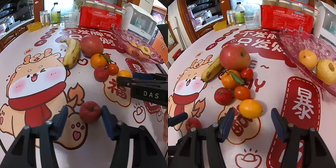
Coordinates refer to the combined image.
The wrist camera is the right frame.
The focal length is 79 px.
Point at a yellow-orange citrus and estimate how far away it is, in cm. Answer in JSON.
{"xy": [250, 108], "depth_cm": 11.5}
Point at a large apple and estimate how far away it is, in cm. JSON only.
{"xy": [235, 56], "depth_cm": 14.2}
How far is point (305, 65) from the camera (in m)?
0.155
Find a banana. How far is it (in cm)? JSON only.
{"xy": [212, 69], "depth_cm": 16.4}
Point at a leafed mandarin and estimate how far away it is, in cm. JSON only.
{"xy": [230, 78], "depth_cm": 14.0}
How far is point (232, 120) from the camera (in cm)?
10.2
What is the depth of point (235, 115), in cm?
13.7
